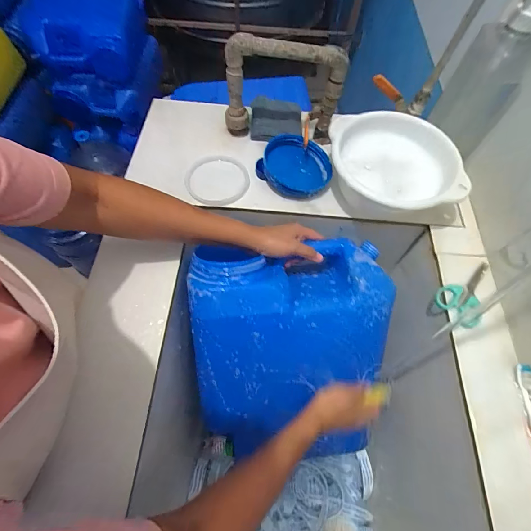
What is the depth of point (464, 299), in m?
0.46
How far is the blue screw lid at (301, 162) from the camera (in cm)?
54.5
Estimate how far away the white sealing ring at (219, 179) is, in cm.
54.3
